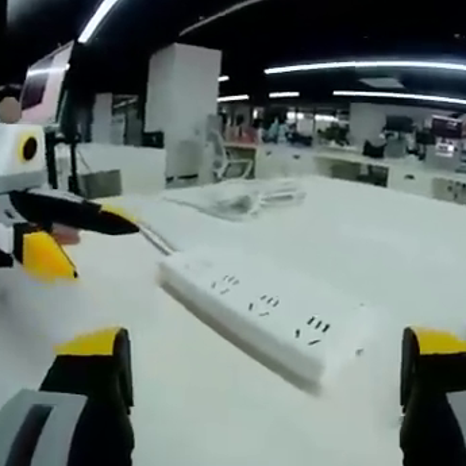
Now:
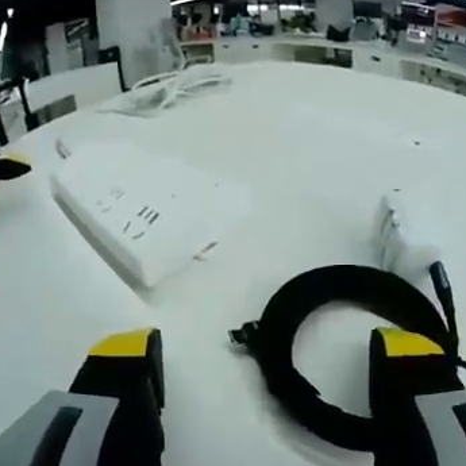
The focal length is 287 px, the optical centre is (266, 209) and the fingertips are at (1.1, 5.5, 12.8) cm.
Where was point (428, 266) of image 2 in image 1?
out of view
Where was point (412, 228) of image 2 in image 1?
out of view
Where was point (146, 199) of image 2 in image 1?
[306, 309]
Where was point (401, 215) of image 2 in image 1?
out of view
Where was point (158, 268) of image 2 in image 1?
[328, 370]
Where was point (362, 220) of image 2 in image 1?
[457, 330]
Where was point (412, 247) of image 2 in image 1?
out of view
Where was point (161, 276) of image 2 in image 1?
[326, 376]
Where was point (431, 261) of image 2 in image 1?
out of view
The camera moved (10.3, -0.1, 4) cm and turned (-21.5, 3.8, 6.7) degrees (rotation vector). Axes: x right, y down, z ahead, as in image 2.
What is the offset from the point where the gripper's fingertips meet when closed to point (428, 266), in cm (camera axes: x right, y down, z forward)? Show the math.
Same point in image 1: out of view, so can't triangulate
Depth ≈ 14.0 cm
Right of the camera ≈ 9.1 cm
Down from the camera ≈ 3.2 cm
From the fingertips = (right, down, depth) - fingertips = (9.1, 3.2, 14.0) - (1.1, 5.5, 12.8) = (8.0, -2.3, 1.2) cm
If I closed now, would that point be between the fingertips? no
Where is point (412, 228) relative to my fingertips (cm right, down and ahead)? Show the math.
Same point in image 1: out of view, so can't triangulate
Depth ≈ 14.3 cm
Right of the camera ≈ 8.0 cm
Down from the camera ≈ 1.1 cm
From the fingertips = (right, down, depth) - fingertips = (8.0, 1.1, 14.3) - (1.1, 5.5, 12.8) = (6.9, -4.4, 1.5) cm
If I closed now, would that point be between the fingertips? no
